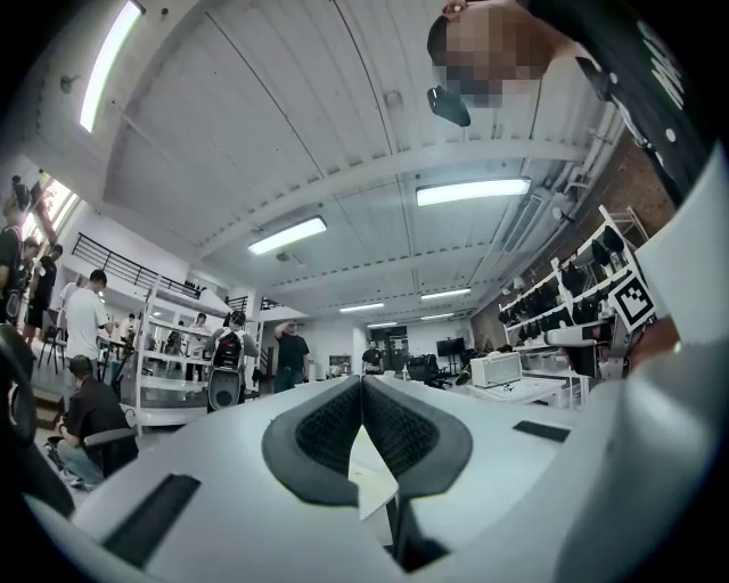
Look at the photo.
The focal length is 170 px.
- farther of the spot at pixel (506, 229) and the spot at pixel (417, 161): The spot at pixel (506, 229).
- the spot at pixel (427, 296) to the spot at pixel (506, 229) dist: 2.32 m.
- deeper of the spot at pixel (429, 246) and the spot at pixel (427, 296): The spot at pixel (427, 296).
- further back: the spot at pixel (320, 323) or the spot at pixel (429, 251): The spot at pixel (320, 323).
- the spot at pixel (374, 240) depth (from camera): 2.65 m.
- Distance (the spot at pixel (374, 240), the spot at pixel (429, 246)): 1.00 m.
